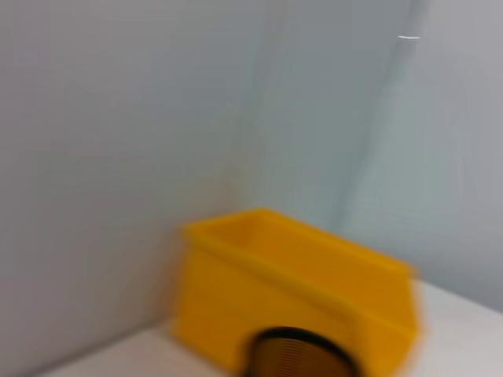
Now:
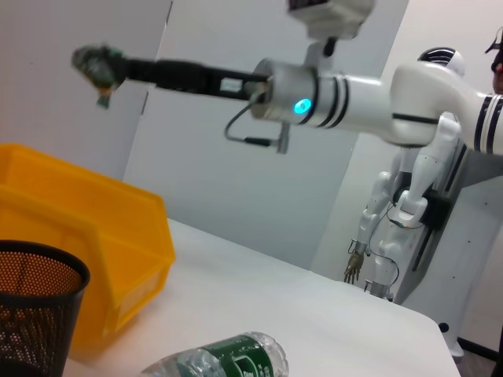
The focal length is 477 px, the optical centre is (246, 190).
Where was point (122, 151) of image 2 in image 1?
[341, 197]
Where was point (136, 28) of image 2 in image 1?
[360, 77]
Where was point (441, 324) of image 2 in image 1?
out of view
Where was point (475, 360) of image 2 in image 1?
out of view
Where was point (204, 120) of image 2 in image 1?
[429, 162]
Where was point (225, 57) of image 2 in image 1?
[454, 94]
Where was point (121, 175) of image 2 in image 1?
[338, 220]
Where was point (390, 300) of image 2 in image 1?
out of view
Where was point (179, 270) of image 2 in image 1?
hidden
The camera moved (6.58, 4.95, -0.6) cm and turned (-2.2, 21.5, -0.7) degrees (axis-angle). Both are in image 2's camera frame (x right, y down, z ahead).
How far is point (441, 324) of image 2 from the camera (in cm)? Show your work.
Same point in image 1: out of view, so can't triangulate
Estimated depth ≈ 201.9 cm
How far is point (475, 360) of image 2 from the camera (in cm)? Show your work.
Same point in image 1: out of view, so can't triangulate
Estimated depth ≈ 272.4 cm
